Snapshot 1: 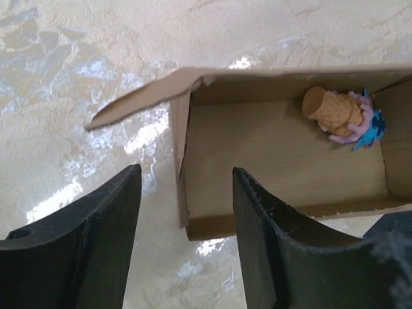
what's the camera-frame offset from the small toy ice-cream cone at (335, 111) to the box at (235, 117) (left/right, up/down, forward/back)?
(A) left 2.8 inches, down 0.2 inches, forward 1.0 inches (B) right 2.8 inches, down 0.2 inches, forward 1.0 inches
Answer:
A
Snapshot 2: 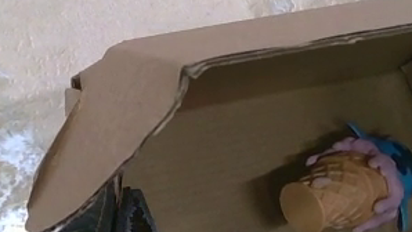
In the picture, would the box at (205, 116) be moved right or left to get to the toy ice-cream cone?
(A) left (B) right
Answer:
B
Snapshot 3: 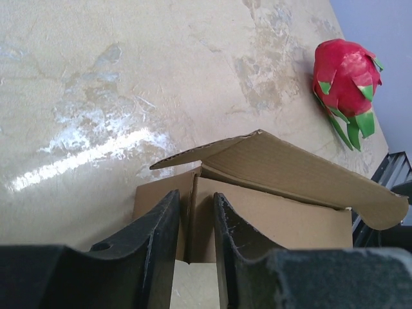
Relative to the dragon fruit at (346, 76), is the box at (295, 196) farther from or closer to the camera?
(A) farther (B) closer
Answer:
B
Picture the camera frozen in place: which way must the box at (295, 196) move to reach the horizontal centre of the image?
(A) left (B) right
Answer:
A
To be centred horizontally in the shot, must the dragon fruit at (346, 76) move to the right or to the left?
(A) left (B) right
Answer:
A
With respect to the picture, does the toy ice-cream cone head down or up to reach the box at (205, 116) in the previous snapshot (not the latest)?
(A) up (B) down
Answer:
A
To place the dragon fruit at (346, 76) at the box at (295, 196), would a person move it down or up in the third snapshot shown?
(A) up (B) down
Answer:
B
